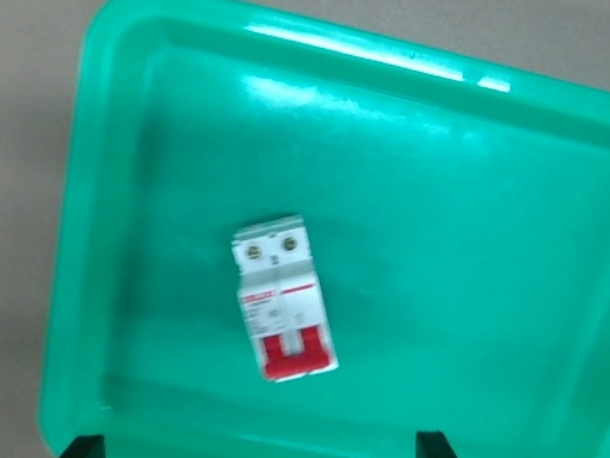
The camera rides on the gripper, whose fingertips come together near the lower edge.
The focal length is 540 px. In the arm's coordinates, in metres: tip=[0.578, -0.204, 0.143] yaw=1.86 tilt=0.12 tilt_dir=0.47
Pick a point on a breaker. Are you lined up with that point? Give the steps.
Breaker: pixel (283, 299)
Spot straight below the gripper: (266, 325)
Gap right in the image ≈ 0.008 m
Gap up in the image ≈ 0.012 m
Image right, in the arm's axes = (cos(yaw), sin(yaw)) = (cos(1.86), sin(1.86)) = (-0.285, 0.958)
Image up, in the arm's axes = (-sin(yaw), cos(yaw)) = (-0.958, -0.285)
Move = gap right · image right + gap up · image up = 0.008 · (-0.285, 0.958) + 0.012 · (-0.958, -0.285) = (-0.014, 0.004) m
Goal = tip + move = (0.578, -0.204) + (-0.014, 0.004) = (0.564, -0.200) m
Length of the move = √((-0.014)² + 0.004²) = 0.015 m
Lined up (within 0.02 m)? 0.015 < 0.02, so yes
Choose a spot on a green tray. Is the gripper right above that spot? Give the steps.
Green tray: pixel (97, 371)
Spot straight below the gripper: (266, 325)
Gap right in the image ≈ -0.102 m
Gap up in the image ≈ -0.050 m
Image right, in the arm's axes = (cos(yaw), sin(yaw)) = (cos(1.86), sin(1.86)) = (-0.285, 0.958)
Image up, in the arm's axes = (-sin(yaw), cos(yaw)) = (-0.958, -0.285)
Move = gap right · image right + gap up · image up = -0.102 · (-0.285, 0.958) + (-0.050) · (-0.958, -0.285) = (0.077, -0.083) m
Goal = tip + move = (0.578, -0.204) + (0.077, -0.083) = (0.655, -0.287) m
Length of the move = √(0.077² + (-0.083)²) = 0.113 m
Lined up (within 0.02 m)? 0.113 ≥ 0.02, so no
